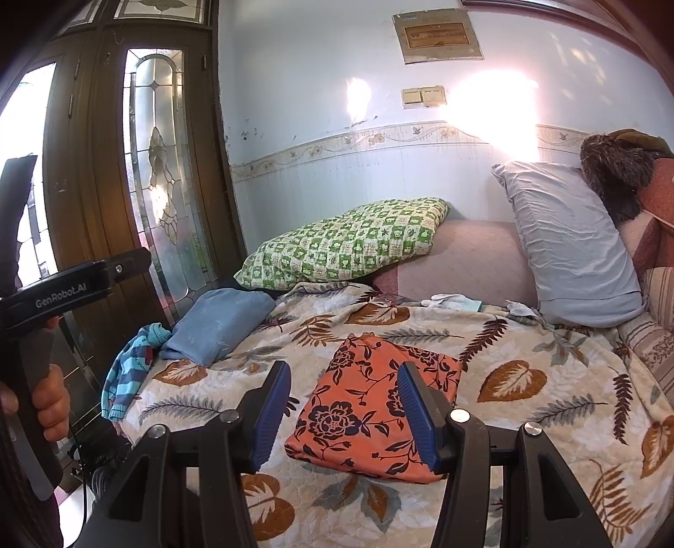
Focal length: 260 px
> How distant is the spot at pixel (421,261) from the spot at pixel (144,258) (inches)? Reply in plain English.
It's about 28.0 inches.
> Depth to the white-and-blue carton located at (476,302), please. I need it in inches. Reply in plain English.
I can't answer that: there isn't a white-and-blue carton in the photo.
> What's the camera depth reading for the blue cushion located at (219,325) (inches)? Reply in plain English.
That's 25.8 inches.
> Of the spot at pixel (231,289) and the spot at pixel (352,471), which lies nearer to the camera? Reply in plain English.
The spot at pixel (352,471) is nearer.
